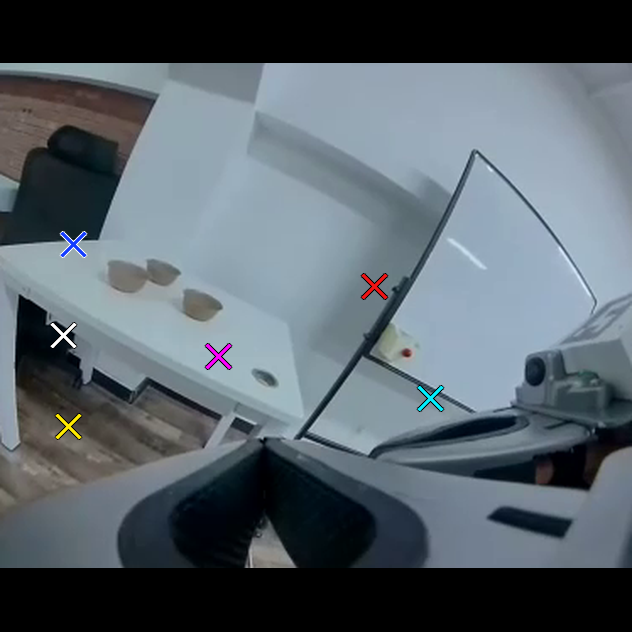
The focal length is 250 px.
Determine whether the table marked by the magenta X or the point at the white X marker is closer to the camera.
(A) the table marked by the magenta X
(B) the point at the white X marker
A
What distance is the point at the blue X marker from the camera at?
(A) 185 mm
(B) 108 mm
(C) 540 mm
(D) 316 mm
C
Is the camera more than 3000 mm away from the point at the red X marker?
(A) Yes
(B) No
B
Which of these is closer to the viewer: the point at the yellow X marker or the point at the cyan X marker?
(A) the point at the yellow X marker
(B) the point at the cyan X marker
A
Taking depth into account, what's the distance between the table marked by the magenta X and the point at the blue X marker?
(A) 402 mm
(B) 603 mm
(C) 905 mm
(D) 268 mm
B
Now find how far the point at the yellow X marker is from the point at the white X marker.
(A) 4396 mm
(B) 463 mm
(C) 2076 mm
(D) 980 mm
B
